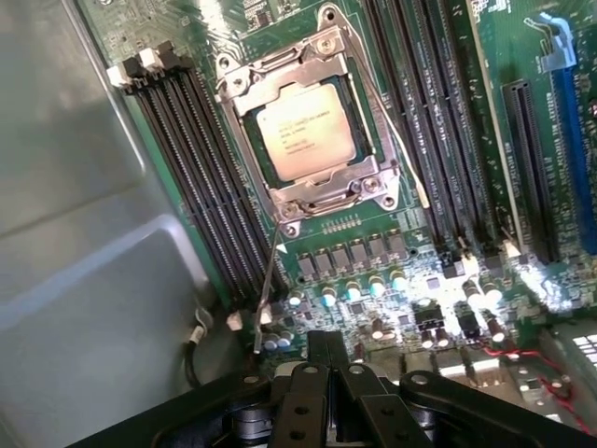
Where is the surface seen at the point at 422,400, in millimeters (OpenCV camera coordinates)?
(32, 44, 93)

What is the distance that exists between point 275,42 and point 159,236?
0.120 meters

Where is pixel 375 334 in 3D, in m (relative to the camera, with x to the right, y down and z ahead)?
(0.046, 0.063, 0.216)

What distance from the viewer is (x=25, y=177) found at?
13.9cm

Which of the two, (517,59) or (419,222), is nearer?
(517,59)

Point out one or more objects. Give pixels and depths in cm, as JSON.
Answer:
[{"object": "grey case wall", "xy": [84, 233], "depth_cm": 15.7}, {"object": "cpu", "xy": [306, 132], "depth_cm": 18.2}, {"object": "green motherboard", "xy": [392, 271], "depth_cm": 20.8}]

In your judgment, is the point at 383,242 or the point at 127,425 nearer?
the point at 127,425

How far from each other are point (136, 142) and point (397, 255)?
15.8 centimetres

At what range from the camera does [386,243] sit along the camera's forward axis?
0.659ft

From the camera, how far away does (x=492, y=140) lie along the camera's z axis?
0.495ft

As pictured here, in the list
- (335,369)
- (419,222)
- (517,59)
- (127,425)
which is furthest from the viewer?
(419,222)

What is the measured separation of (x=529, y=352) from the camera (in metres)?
0.200

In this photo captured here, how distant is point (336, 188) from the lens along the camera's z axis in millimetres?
189

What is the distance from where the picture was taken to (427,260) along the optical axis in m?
0.202

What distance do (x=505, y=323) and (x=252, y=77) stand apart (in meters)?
0.192

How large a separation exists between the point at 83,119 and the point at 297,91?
10.4 cm

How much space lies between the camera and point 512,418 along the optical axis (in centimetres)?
8.0

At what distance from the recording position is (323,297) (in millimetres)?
212
